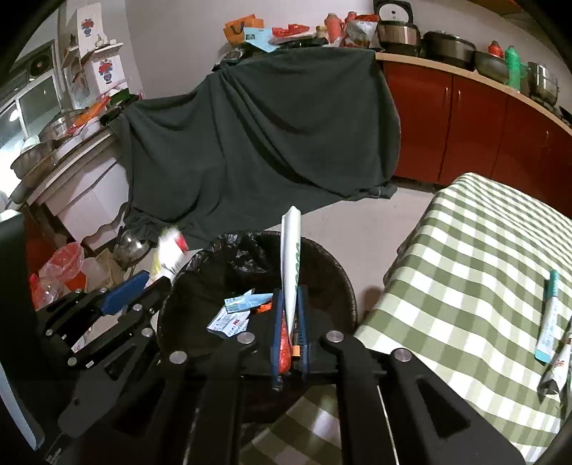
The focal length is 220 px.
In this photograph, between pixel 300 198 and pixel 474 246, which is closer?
pixel 474 246

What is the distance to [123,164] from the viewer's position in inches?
42.47

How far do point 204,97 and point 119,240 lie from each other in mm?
1036

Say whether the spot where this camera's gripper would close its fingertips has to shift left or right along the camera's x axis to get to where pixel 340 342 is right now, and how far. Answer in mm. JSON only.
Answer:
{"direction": "right", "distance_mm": 18}

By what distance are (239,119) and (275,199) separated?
55.0 cm

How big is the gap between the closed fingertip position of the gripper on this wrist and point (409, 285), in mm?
84

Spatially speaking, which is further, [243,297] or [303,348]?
[243,297]

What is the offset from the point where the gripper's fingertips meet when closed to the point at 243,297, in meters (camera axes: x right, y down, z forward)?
(-0.066, 0.046, 0.178)

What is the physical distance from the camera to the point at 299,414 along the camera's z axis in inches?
3.63

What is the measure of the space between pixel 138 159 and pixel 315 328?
141.2 centimetres

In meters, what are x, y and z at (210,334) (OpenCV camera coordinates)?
(-0.103, 0.124, 0.257)

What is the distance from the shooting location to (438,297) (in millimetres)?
125

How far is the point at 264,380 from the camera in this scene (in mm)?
64

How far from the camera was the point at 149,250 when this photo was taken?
1.125 m

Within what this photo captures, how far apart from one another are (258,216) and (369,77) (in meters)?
0.934

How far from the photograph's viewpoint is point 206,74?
1506mm

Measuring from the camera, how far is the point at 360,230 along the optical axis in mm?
990

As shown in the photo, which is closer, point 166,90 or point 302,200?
point 302,200

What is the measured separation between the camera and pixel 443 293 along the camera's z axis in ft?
0.411

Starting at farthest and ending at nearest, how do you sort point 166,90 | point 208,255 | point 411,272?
point 166,90
point 208,255
point 411,272

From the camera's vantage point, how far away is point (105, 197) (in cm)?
97.5

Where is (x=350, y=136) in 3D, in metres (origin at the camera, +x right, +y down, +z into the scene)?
(0.324, -0.548, 1.039)

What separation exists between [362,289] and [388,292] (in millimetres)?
698

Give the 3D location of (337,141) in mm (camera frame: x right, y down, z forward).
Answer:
(259, -535, 1078)

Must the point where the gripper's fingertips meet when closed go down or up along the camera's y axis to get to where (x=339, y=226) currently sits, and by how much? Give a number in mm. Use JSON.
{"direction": "up", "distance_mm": 101}

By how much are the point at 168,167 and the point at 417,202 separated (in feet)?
4.752

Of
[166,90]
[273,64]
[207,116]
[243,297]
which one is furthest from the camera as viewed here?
[166,90]
